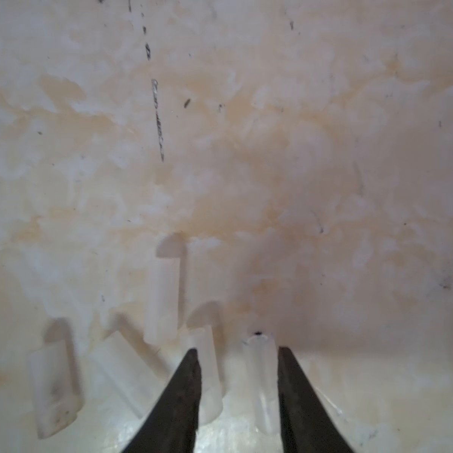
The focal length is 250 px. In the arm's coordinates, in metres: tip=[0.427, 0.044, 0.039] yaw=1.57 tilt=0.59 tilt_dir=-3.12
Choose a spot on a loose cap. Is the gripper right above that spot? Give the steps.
Loose cap: pixel (260, 380)
Going straight down, the gripper lands at: (241, 341)
Error right in the picture: about 0.009 m
Error up in the picture: about -0.017 m
Picture right, in the arm's axes = (cos(yaw), sin(yaw)) = (cos(1.57), sin(1.57)) = (0.001, 1.000)
Picture up, in the arm's axes = (-sin(yaw), cos(yaw)) = (-1.000, 0.001)
Move = error right * picture right + error up * picture up = 0.009 * (0.001, 1.000) + (-0.017) * (-1.000, 0.001) = (0.017, 0.009) m
Goal = tip + move = (0.427, 0.044) + (0.017, 0.009) = (0.444, 0.053) m
Distance to move = sqrt(0.017^2 + 0.009^2) = 0.019 m
Lined up (within 0.02 m)? 0.019 < 0.02, so yes
